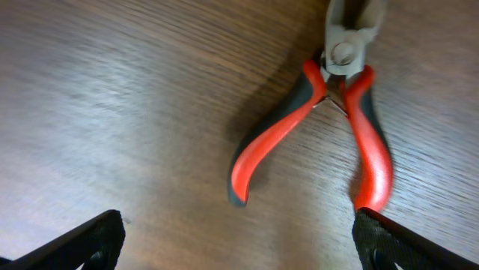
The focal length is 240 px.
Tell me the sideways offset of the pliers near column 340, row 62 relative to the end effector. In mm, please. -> Right 33 mm.
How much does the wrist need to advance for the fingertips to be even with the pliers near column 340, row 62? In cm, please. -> 0.9 cm.
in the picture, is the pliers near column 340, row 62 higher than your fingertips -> Yes.
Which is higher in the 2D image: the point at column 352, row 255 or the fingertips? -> The fingertips.
